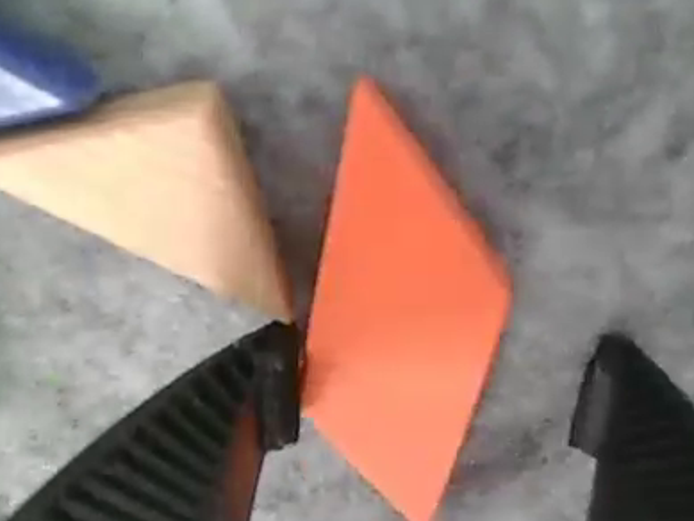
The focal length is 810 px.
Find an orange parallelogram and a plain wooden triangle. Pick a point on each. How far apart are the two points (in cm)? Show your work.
Orange parallelogram: pixel (405, 298), depth ~ 10.5 cm
Plain wooden triangle: pixel (156, 184), depth ~ 10.0 cm
Gap across the image ~ 3.5 cm
Depth gap = 10.5 - 10.0 = 0.5 cm
Distance = sqrt(gap across the image**2 + depth gap**2) = sqrt(3.5**2 + 0.5**2) = 3.5 cm
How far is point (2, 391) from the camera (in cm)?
12.9
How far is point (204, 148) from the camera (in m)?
0.097
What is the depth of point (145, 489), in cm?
9.0
